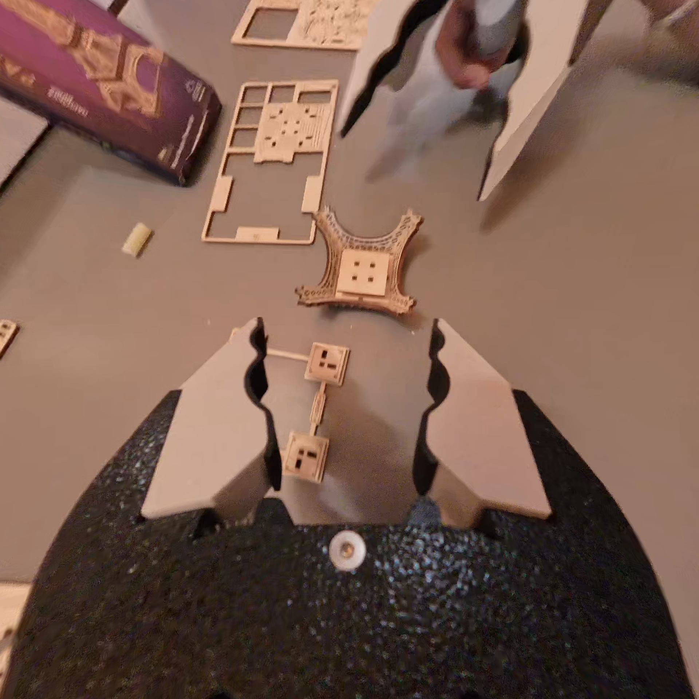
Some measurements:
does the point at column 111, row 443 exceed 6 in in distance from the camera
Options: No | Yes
Yes
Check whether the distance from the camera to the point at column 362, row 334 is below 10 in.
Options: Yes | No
Yes
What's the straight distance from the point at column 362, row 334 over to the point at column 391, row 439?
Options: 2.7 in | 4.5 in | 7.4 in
2.7 in
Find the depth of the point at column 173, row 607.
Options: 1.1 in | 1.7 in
1.7 in
